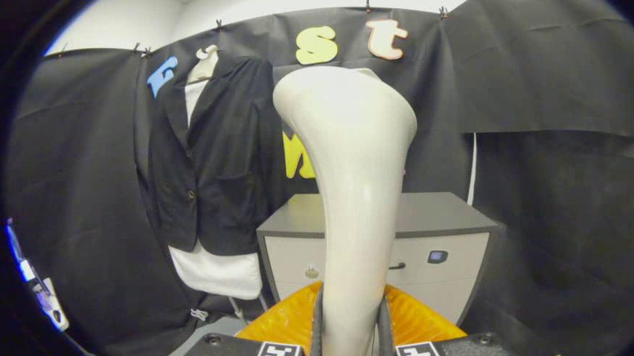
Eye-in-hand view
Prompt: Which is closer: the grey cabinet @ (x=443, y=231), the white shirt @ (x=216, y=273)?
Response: the grey cabinet

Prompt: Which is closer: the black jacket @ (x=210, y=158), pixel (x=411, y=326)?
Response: pixel (x=411, y=326)

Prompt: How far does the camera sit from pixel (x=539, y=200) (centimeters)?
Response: 51.9 cm

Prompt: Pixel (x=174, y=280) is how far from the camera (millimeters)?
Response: 1210 mm

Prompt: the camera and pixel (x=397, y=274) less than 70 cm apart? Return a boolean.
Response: true

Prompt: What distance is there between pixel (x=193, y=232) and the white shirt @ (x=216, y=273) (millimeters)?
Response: 153 mm

